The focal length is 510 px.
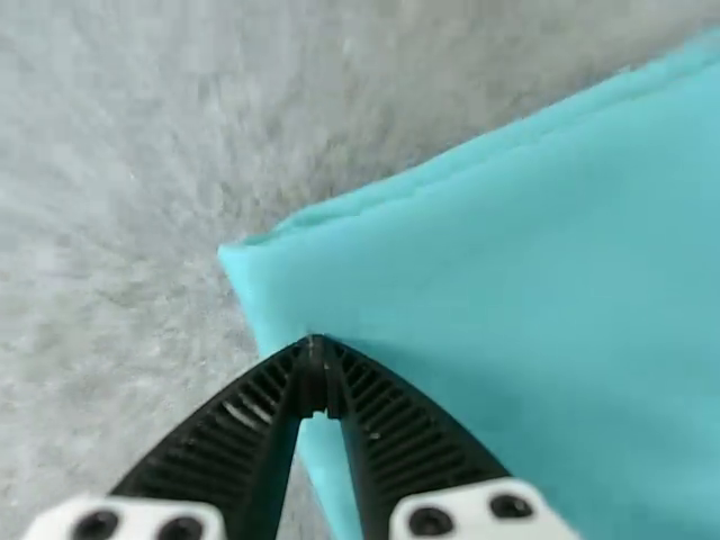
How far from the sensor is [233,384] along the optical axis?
107 millimetres

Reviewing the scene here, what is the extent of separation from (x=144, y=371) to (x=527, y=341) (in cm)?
10.3

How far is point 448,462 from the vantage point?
3.39 inches

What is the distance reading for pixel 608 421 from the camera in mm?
136

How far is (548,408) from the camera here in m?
0.136

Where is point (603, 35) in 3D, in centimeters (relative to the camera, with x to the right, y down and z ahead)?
(7.0, -6.3, 14.1)

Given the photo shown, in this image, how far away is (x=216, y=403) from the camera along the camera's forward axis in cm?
10.1

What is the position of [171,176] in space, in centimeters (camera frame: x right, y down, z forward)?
(-4.7, -2.4, 13.9)

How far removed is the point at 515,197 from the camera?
0.419 feet

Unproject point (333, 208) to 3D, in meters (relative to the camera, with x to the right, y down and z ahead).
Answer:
(-0.004, -0.015, 0.135)

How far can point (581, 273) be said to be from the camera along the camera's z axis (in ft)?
0.427

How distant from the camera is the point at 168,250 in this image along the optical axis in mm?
140

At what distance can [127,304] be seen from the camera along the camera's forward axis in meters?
0.140

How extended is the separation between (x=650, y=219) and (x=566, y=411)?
0.175ft

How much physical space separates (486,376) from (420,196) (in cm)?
5.0

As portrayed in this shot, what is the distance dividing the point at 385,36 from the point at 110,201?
3.41 inches

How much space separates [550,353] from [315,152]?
0.082 metres

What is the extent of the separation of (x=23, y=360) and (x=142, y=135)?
2.74 inches
